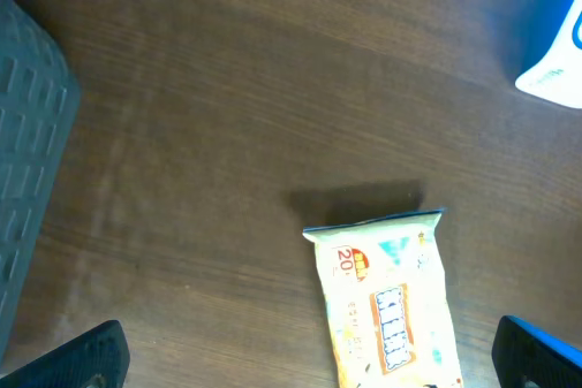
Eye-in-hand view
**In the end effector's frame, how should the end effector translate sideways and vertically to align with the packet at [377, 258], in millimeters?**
60 mm to the right and 122 mm down

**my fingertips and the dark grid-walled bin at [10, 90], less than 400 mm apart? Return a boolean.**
true

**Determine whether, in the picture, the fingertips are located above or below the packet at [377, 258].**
below

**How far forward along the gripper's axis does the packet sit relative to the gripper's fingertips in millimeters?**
~221 mm

